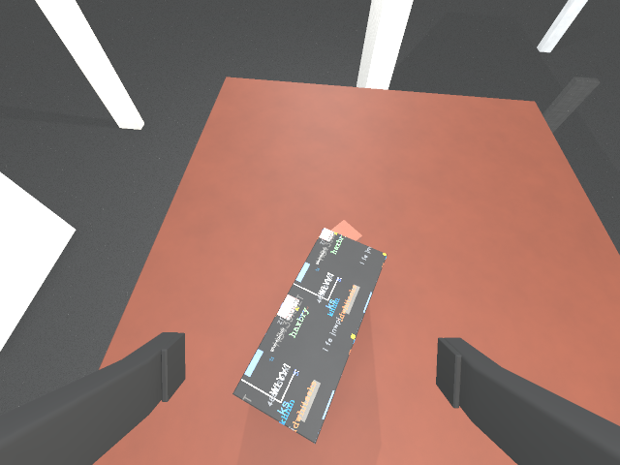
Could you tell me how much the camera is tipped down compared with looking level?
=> about 59 degrees
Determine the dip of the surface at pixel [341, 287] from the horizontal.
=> about 0 degrees
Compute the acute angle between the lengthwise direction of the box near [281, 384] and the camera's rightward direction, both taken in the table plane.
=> about 64 degrees
